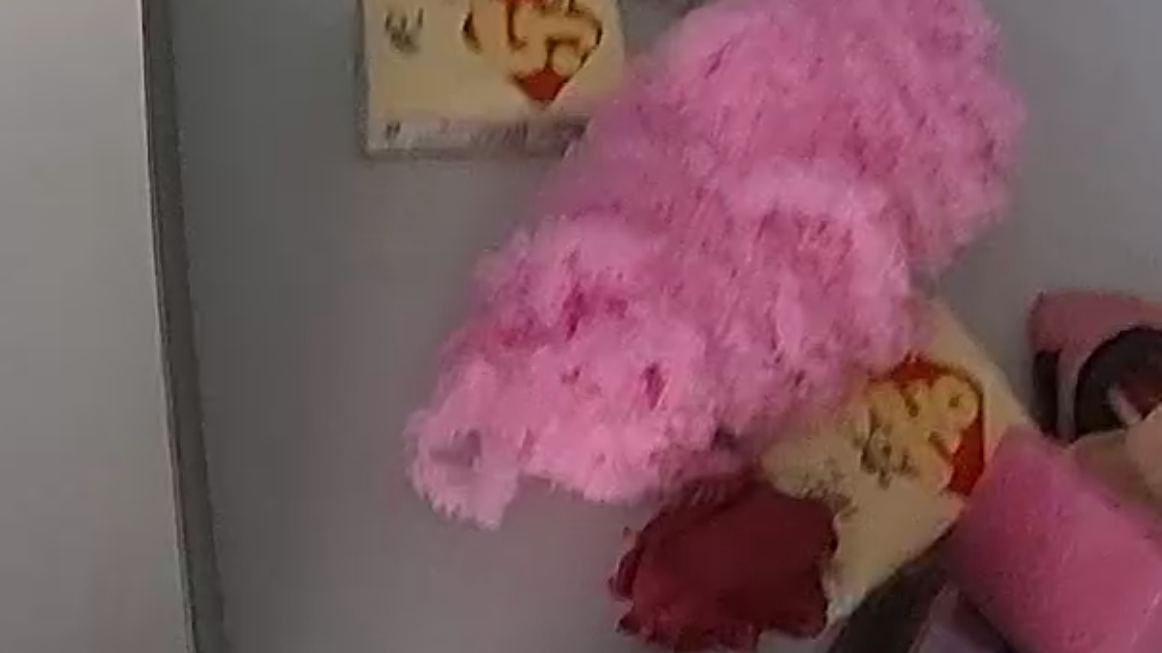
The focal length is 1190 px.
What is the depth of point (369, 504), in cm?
28.1
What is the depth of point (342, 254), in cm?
30.5
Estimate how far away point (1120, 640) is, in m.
0.206
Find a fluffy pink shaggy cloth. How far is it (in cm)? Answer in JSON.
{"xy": [734, 246], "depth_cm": 24.1}
